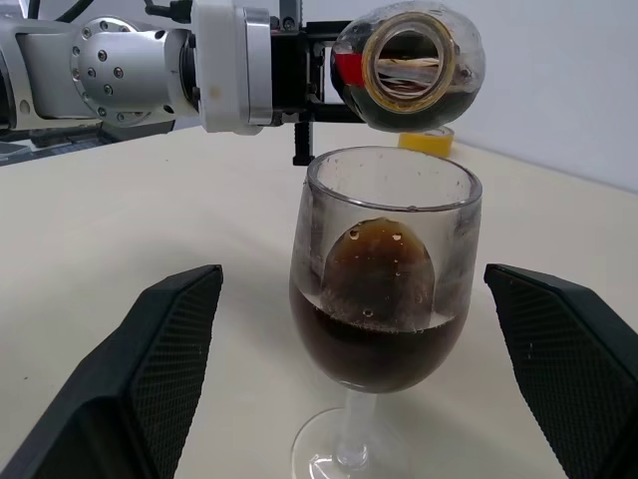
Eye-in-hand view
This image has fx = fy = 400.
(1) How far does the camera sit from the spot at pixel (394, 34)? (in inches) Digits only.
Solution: 5.7
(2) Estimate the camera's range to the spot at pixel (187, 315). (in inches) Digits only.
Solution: 3.1
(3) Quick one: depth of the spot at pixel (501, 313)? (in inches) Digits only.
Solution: 3.8
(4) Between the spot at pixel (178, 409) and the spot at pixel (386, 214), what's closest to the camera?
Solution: spot at pixel (178, 409)
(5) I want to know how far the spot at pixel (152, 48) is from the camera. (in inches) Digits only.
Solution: 8.3
